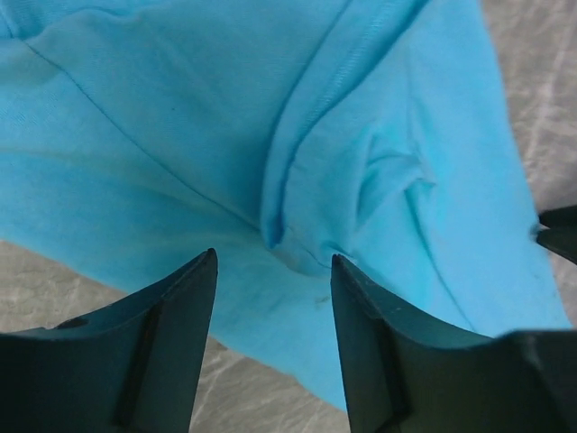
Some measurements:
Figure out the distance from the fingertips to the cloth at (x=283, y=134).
2.3 in
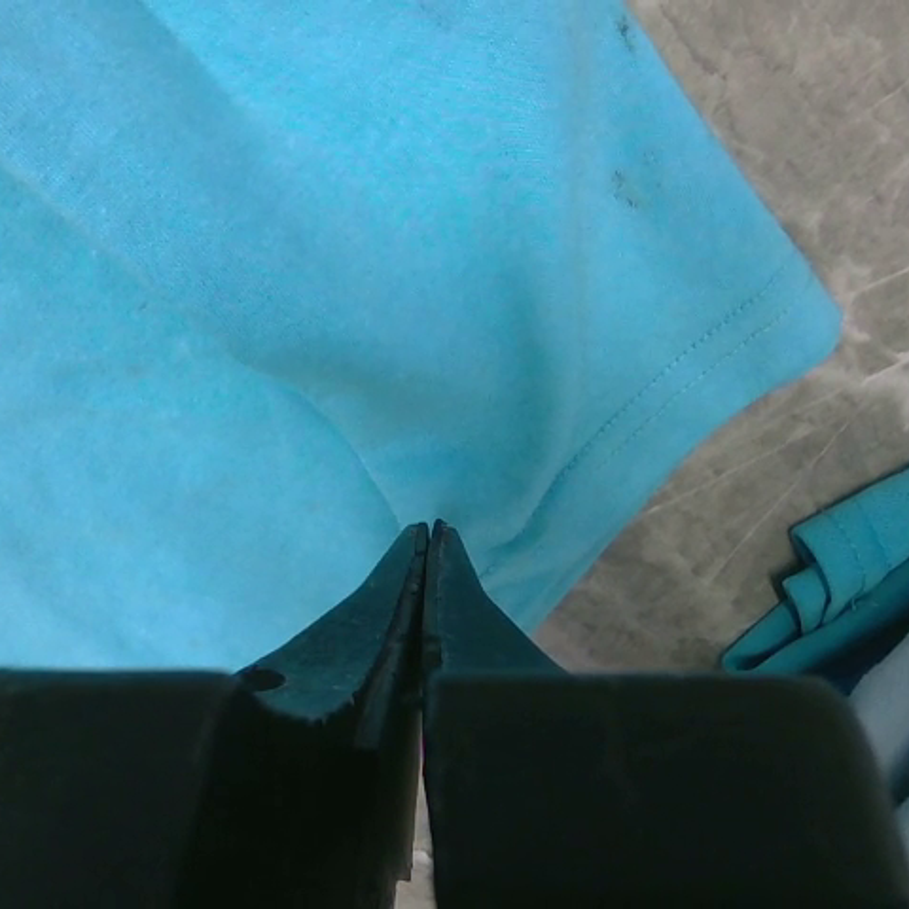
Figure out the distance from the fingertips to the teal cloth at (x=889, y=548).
4.9 in
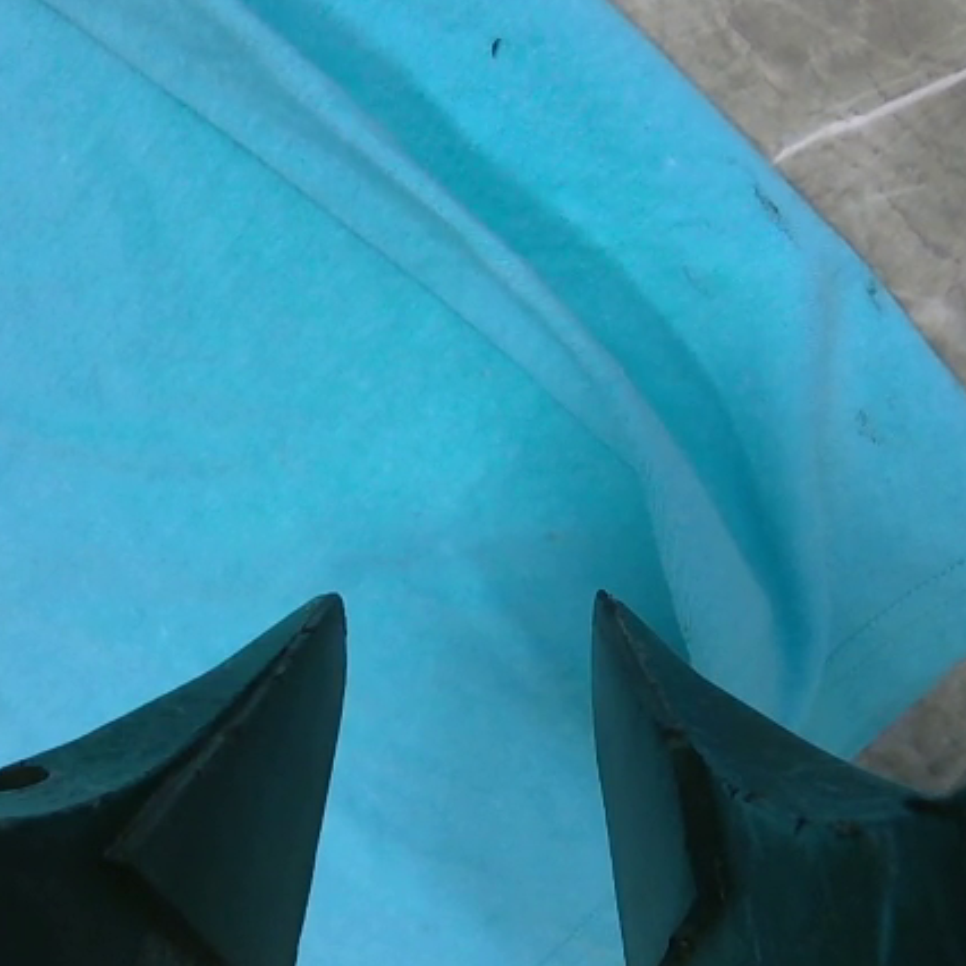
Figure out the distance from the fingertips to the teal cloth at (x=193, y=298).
3.4 in
